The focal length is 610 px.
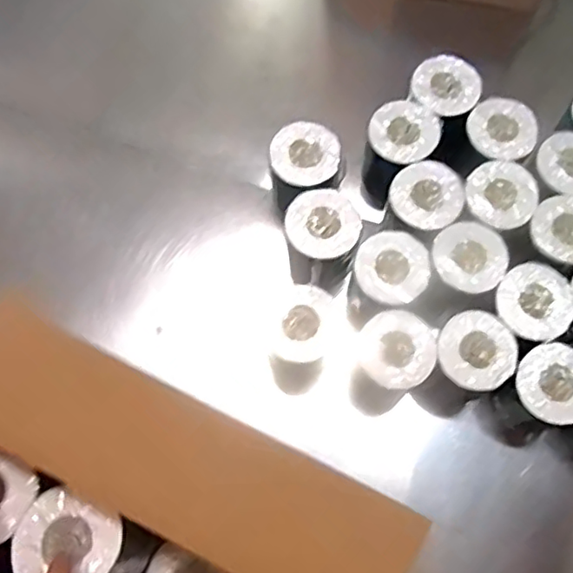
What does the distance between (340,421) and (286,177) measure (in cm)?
33.9

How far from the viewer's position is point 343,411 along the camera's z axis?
2.772 ft

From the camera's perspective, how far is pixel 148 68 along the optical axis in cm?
106.0

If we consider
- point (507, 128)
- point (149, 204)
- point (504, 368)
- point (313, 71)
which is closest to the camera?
point (504, 368)

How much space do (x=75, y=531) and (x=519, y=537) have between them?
0.53 metres

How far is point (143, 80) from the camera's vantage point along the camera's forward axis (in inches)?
41.60

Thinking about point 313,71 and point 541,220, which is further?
point 313,71

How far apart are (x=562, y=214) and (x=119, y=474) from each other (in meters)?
0.62

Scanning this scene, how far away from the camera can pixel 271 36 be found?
105.8 centimetres

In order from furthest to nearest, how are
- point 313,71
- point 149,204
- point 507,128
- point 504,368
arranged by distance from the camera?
point 313,71 > point 149,204 > point 507,128 > point 504,368

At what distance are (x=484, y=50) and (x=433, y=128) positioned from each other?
354 millimetres

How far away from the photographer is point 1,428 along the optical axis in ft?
2.10

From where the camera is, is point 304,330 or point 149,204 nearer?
point 304,330

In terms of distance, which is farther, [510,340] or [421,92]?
[421,92]

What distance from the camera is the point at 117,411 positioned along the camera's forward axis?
0.70 m

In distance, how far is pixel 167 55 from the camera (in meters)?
1.07

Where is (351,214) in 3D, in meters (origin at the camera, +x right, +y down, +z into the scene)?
(0.080, -0.089, 0.756)

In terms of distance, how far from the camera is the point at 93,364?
0.68m

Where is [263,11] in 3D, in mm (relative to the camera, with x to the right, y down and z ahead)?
(-39, -469, 1063)

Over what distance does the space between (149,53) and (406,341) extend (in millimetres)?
694

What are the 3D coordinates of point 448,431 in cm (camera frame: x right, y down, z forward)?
(21.0, 18.8, 78.3)

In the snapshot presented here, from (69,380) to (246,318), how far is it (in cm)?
26.3

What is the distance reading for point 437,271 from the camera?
735 mm
